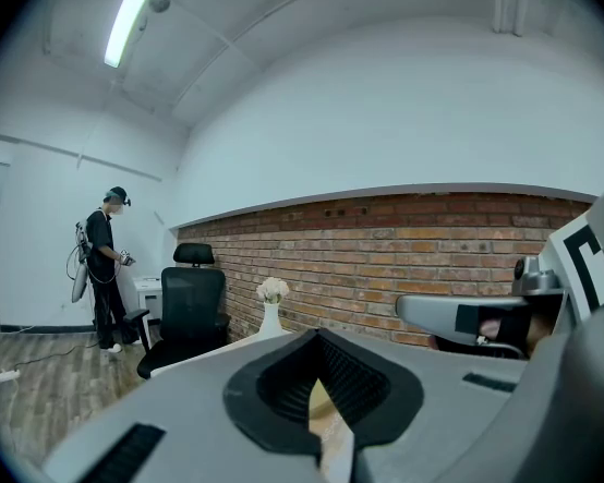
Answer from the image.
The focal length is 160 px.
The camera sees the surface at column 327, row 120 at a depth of 79.0cm.
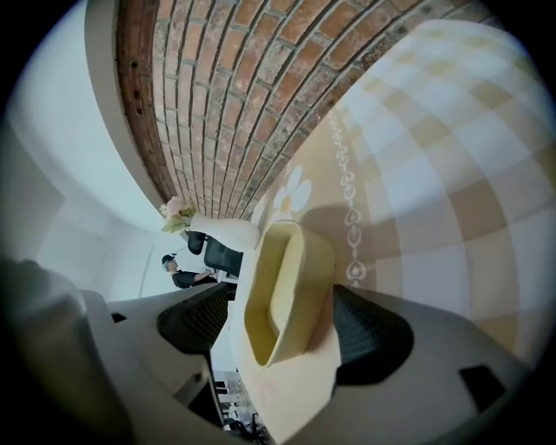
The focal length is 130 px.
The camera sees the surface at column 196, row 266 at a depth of 218.6cm.
